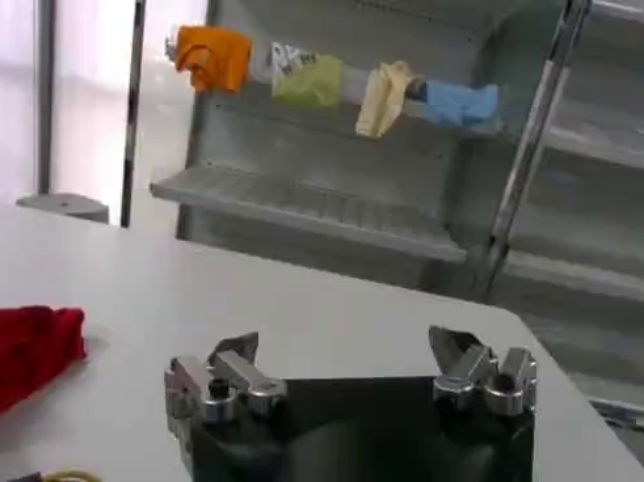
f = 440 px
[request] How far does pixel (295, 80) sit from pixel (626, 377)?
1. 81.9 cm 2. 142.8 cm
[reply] 2
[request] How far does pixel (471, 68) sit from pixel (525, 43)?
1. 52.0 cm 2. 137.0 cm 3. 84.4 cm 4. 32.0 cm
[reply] 4
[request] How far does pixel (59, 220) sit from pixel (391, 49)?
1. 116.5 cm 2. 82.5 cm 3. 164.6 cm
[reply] 1
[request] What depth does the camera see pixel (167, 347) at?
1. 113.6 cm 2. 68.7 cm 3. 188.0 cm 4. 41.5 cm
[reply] 4
